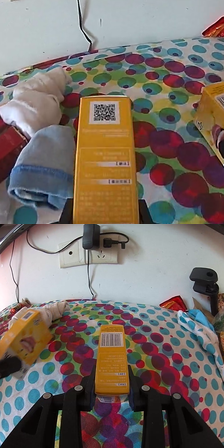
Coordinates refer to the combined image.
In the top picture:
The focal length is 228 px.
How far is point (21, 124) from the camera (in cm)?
20.0
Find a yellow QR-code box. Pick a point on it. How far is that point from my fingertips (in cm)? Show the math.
Where the fingertips would meet: at (104, 203), depth ≈ 13.1 cm
Yellow QR-code box: at (105, 169), depth ≈ 11.0 cm
Ahead = object depth - fingertip depth = 11.0 - 13.1 = -2.1 cm
Right of the fingertips ≈ 0.1 cm
Down from the fingertips ≈ -2.2 cm
Straight-line distance = sqrt(ahead^2 + right^2 + down^2) = sqrt((-2.1)^2 + 0.1^2 + (-2.2)^2) = 3.0 cm
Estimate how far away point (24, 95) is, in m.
0.212
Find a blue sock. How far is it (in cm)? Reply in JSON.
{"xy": [43, 169], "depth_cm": 16.7}
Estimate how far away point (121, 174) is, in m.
0.108
